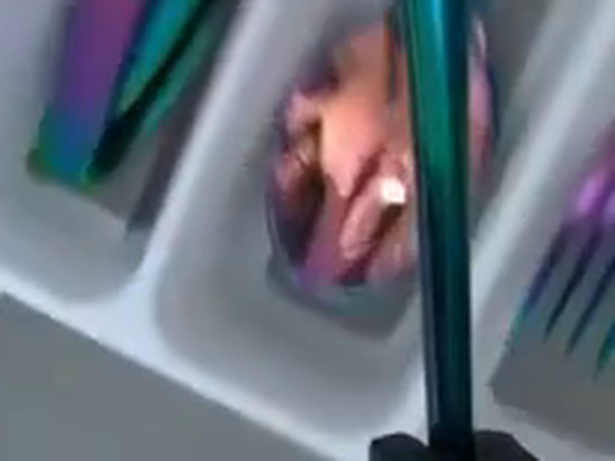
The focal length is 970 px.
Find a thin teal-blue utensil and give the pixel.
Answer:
(429, 96)

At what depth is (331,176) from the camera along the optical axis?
0.194 metres

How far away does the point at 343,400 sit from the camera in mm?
189

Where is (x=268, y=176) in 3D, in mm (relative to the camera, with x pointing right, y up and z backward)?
(-7, 10, -195)

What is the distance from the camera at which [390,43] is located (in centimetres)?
19.6

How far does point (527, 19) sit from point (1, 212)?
0.122 meters

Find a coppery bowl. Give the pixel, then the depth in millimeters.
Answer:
(340, 173), 194 millimeters

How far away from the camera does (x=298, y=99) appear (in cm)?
19.4

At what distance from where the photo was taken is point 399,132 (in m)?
0.194

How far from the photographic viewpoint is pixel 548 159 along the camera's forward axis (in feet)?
0.592

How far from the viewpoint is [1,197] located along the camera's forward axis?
224 mm

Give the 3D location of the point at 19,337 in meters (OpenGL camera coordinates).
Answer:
(-0.071, -0.027, -0.244)

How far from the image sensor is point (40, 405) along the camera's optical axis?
245 millimetres
